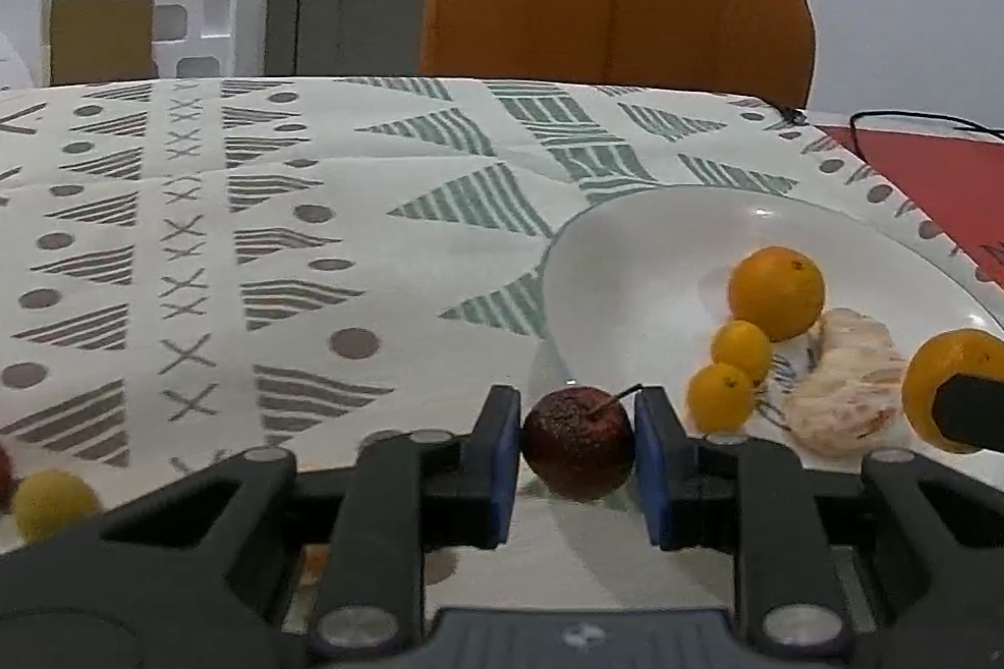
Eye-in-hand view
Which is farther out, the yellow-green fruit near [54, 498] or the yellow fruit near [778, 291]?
The yellow fruit.

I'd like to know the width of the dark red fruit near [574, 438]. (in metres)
0.02 m.

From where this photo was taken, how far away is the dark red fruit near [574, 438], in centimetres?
13 cm.

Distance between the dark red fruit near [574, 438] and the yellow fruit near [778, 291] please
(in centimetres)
19 cm.

